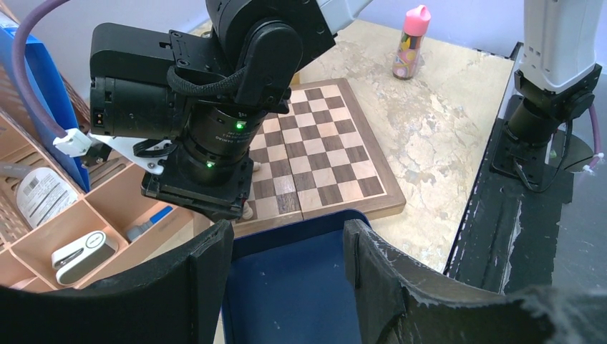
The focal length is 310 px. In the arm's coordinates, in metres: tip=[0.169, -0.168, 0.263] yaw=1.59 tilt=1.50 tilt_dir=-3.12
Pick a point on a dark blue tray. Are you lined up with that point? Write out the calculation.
Dark blue tray: pixel (289, 302)
Going straight down, the gripper lands at: (310, 335)
Error right in the picture ≈ -0.024 m
Error up in the picture ≈ 0.035 m
Picture right, in the arm's axes = (cos(yaw), sin(yaw)) = (cos(1.59), sin(1.59)) = (-0.019, 1.000)
Picture up, in the arm's axes = (-sin(yaw), cos(yaw)) = (-1.000, -0.019)
Move = error right × picture right + error up × picture up = -0.024 × (-0.019, 1.000) + 0.035 × (-1.000, -0.019) = (-0.035, -0.025) m
Target = tip + move = (0.169, -0.168) + (-0.035, -0.025) = (0.134, -0.193) m
Length of the move = √((-0.035)² + (-0.025)²) = 0.043 m
Lined up (within 0.02 m)? 0.043 ≥ 0.02, so no
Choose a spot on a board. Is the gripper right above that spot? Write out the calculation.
Board: pixel (323, 175)
Going straight down, the gripper lands at: (310, 335)
Error right in the picture ≈ 0.021 m
Error up in the picture ≈ 0.206 m
Picture right, in the arm's axes = (cos(yaw), sin(yaw)) = (cos(1.59), sin(1.59)) = (-0.019, 1.000)
Picture up, in the arm's axes = (-sin(yaw), cos(yaw)) = (-1.000, -0.019)
Move = error right × picture right + error up × picture up = 0.021 × (-0.019, 1.000) + 0.206 × (-1.000, -0.019) = (-0.206, 0.017) m
Target = tip + move = (0.169, -0.168) + (-0.206, 0.017) = (-0.037, -0.151) m
Length of the move = √((-0.206)² + 0.017²) = 0.207 m
Lined up (within 0.02 m)? 0.207 ≥ 0.02, so no
